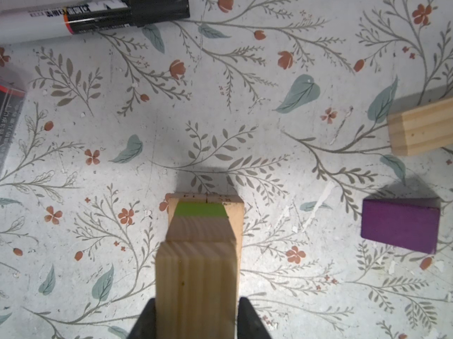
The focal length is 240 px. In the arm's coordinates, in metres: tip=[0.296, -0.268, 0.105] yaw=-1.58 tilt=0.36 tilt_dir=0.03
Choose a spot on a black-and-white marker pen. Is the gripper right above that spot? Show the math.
Black-and-white marker pen: pixel (23, 27)
Spot straight below the gripper: (195, 314)
Gap right in the image ≈ -0.115 m
Gap up in the image ≈ 0.136 m
Image right, in the arm's axes = (cos(yaw), sin(yaw)) = (cos(-1.58), sin(-1.58)) = (-0.009, -1.000)
Image up, in the arm's axes = (-sin(yaw), cos(yaw)) = (1.000, -0.009)
Move = gap right * image right + gap up * image up = -0.115 * (-0.009, -1.000) + 0.136 * (1.000, -0.009) = (0.137, 0.114) m
New position = tip + move = (0.296, -0.268) + (0.137, 0.114) = (0.433, -0.154) m
Distance to move = sqrt(0.137^2 + 0.114^2) = 0.178 m
Lined up (within 0.02 m)? 0.178 >= 0.02, so no
